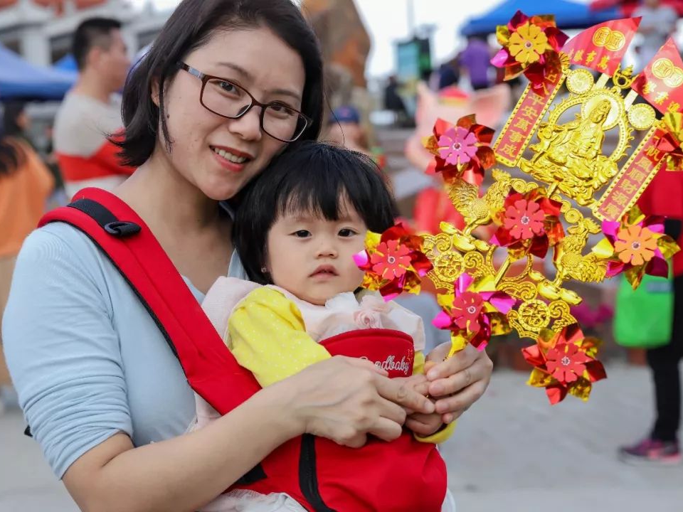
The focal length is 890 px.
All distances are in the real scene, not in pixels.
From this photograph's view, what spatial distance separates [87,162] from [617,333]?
274cm

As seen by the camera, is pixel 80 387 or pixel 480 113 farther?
pixel 480 113

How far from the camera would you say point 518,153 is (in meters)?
1.62

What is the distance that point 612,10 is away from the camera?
1052 centimetres

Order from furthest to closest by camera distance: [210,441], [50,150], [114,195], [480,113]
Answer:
1. [50,150]
2. [480,113]
3. [114,195]
4. [210,441]

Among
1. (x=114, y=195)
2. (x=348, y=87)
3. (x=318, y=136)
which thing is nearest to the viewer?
(x=114, y=195)

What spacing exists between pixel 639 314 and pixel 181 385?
325 cm

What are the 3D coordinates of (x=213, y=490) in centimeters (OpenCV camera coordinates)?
(-21, 39, 146)

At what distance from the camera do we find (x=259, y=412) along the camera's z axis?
1.44 meters

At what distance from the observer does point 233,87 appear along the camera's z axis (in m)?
1.69

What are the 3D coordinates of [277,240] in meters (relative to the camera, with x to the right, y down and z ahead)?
(-0.13, -0.03, 1.76)

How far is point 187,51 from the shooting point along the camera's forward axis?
1.74 m

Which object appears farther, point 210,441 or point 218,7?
point 218,7

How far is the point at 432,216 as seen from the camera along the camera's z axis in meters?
5.78

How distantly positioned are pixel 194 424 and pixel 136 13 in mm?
22429

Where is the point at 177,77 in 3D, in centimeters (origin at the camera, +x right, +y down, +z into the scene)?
(-32, -35, 174)

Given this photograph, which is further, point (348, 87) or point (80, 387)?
point (348, 87)

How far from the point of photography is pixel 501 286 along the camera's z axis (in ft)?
5.10

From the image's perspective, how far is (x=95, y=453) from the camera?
1.45 meters

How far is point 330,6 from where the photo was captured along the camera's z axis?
1097 cm

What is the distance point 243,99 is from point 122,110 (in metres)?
0.43

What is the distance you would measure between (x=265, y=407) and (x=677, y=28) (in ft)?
16.2

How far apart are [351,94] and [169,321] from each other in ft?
30.5
